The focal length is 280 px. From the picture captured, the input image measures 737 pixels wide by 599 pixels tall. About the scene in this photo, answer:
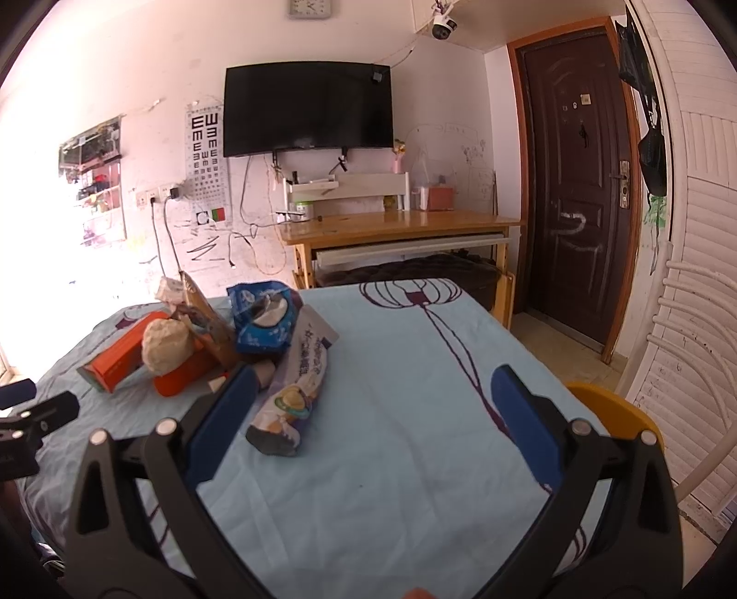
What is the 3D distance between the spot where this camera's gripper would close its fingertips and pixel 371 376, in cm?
9.3

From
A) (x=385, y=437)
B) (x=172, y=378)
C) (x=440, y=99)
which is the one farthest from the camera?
(x=440, y=99)

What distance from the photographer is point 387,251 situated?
1.05m

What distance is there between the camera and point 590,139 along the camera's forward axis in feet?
3.67

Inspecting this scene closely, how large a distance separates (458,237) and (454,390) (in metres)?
1.09

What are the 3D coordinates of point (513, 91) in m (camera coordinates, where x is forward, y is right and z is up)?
(1.457, 0.991, 1.408)

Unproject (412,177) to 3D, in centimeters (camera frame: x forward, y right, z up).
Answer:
(166.5, 24.8, 70.4)

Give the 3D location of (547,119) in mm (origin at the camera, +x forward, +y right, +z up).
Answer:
(1352, 1147, 1129)

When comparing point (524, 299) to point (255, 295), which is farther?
point (524, 299)

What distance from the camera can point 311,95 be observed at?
1.27 meters

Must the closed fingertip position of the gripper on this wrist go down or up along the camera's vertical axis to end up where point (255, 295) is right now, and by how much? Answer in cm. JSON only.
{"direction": "up", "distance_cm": 3.2}

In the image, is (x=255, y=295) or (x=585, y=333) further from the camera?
(x=585, y=333)

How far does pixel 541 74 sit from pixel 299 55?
156.1 cm

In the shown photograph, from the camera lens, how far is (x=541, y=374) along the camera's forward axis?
0.647 feet

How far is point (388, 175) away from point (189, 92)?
52.63 inches

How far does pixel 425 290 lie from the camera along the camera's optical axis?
15.12 inches

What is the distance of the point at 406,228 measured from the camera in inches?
42.71

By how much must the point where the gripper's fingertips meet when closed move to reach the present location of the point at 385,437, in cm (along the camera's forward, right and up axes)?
(2.7, 0.6, -5.3)

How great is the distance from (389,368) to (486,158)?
2096 millimetres

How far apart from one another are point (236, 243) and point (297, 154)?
599mm

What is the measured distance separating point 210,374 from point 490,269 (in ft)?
4.51

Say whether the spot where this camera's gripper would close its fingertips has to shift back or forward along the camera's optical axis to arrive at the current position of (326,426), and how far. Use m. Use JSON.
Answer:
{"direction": "forward", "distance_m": 0.037}

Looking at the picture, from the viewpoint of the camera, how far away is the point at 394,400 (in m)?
0.19

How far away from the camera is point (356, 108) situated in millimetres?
1378

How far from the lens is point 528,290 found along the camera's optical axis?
74.04 inches

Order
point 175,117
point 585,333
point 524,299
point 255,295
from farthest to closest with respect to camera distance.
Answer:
point 524,299 → point 585,333 → point 175,117 → point 255,295

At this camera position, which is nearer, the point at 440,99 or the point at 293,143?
the point at 293,143
